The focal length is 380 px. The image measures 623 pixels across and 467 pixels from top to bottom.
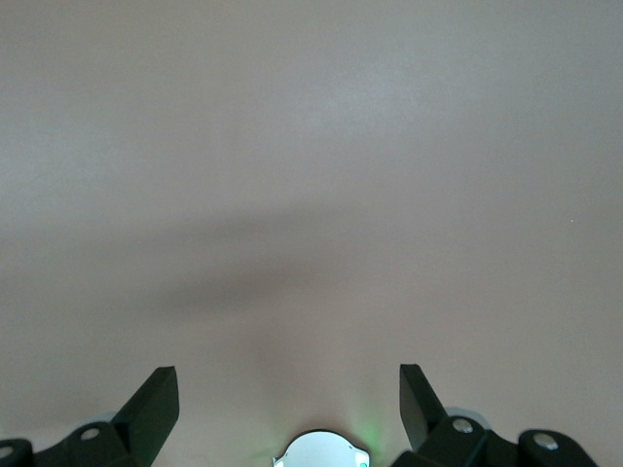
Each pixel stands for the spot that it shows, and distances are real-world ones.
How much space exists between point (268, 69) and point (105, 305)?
499 mm

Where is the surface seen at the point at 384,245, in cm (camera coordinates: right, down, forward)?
(11.9, 1.8, 63.5)

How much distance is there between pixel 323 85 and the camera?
583 mm

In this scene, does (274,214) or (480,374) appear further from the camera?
(480,374)

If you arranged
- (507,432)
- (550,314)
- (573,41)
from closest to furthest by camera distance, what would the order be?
1. (573,41)
2. (550,314)
3. (507,432)

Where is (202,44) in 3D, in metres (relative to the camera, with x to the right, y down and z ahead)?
(-0.169, -0.291, 0.570)

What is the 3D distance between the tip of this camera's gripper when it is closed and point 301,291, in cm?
49.7

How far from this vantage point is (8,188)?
2.068ft

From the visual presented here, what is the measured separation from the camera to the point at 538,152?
0.591m

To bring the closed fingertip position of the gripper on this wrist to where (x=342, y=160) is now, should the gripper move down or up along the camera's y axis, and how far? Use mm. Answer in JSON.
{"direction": "up", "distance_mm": 181}

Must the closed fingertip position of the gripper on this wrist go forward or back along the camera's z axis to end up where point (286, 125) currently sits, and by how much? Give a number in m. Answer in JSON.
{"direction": "forward", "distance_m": 0.437}

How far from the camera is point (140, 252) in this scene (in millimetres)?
649

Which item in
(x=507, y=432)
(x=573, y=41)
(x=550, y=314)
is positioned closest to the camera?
(x=573, y=41)

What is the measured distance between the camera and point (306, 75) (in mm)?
581

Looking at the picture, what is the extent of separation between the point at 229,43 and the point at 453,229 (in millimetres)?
460

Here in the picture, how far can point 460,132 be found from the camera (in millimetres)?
589

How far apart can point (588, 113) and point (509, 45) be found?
6.43 inches

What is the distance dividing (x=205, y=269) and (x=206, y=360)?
0.586ft

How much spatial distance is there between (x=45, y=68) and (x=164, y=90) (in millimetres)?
188

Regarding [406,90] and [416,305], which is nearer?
[406,90]

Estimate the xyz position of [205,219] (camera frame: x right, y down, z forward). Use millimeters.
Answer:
(-182, -26, 634)

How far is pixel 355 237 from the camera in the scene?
0.635 meters

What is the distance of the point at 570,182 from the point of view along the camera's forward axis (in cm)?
60.0

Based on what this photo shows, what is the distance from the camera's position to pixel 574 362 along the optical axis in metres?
0.673

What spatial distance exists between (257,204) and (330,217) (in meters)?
0.123

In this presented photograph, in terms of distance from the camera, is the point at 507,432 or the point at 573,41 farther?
the point at 507,432

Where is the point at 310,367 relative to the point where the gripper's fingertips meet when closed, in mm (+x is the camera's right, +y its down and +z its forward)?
(4, 184, 530)
